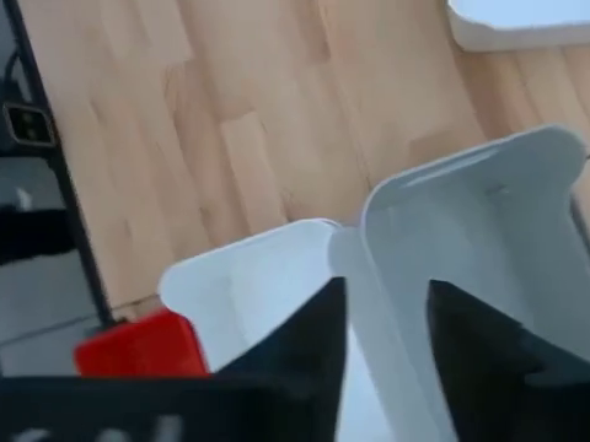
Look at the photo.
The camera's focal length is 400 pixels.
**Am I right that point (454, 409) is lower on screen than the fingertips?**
yes

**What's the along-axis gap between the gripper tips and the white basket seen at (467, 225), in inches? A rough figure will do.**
9 inches

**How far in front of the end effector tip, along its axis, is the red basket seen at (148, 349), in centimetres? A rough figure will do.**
22 centimetres

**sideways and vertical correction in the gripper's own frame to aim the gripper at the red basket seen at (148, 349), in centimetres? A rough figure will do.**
left by 21 centimetres, down by 20 centimetres

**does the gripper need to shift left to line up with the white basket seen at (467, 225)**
no

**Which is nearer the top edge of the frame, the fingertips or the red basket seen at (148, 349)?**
the fingertips

